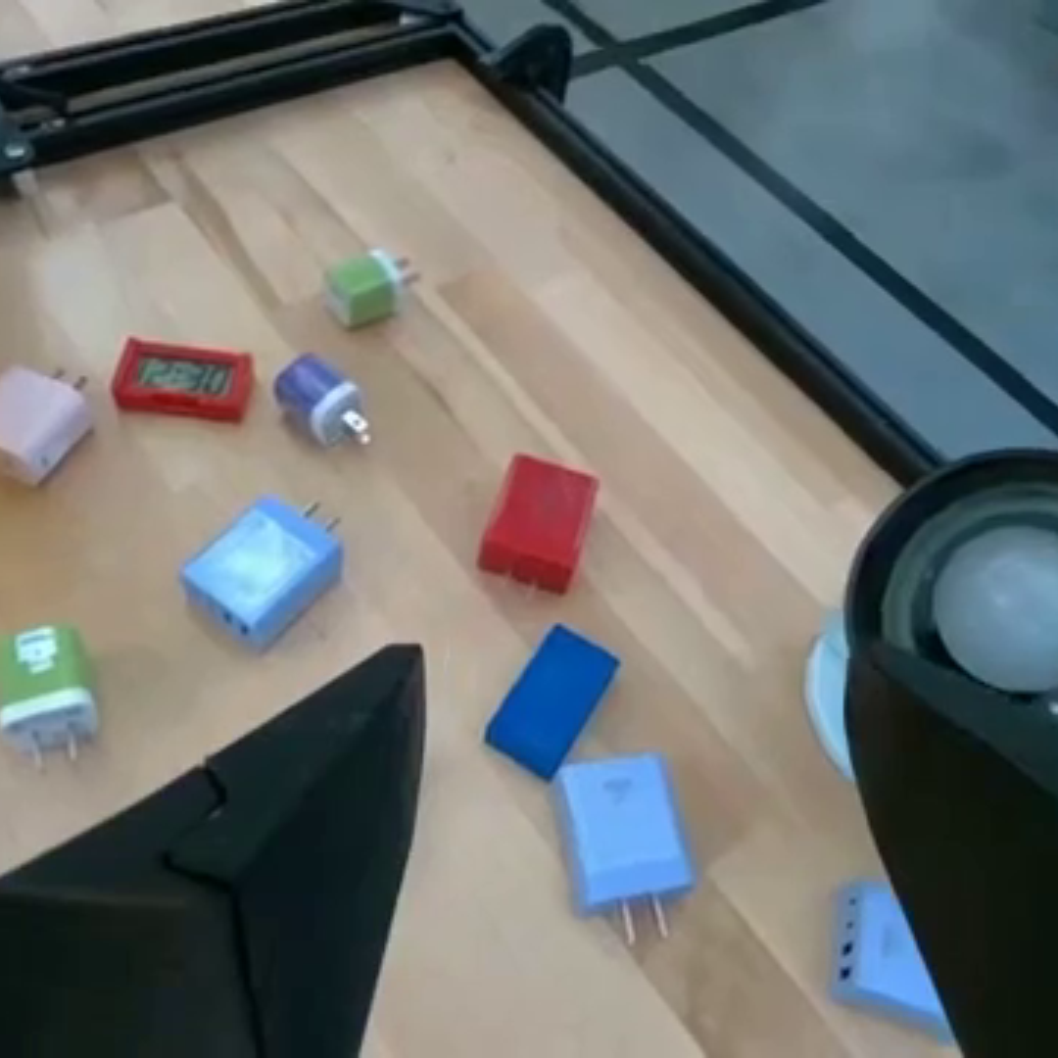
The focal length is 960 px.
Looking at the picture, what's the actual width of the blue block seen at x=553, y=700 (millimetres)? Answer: 36 millimetres
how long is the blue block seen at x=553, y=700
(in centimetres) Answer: 6.4 centimetres
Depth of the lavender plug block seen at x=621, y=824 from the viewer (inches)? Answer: 15.0 inches
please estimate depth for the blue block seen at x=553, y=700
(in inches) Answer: 16.4 inches
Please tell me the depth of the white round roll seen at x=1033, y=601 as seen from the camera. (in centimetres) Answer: 32.7 centimetres
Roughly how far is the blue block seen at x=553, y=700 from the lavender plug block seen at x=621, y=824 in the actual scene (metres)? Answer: 0.062 metres
